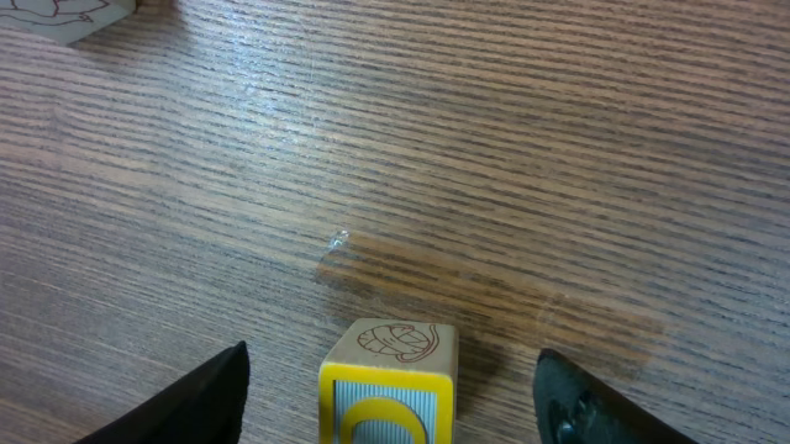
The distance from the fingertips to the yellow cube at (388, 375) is 1.3 cm.
